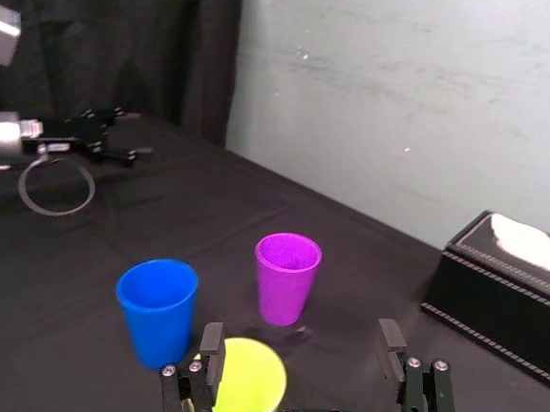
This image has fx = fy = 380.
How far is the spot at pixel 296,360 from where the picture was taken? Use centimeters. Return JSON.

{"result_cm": 35.6}

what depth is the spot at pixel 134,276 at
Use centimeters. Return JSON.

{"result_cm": 32.8}

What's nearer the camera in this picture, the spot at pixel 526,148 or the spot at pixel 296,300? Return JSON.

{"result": "spot at pixel 296,300"}

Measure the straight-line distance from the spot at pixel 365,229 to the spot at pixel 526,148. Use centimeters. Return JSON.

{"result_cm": 33.7}

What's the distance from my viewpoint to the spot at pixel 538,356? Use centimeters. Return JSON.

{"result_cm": 35.3}

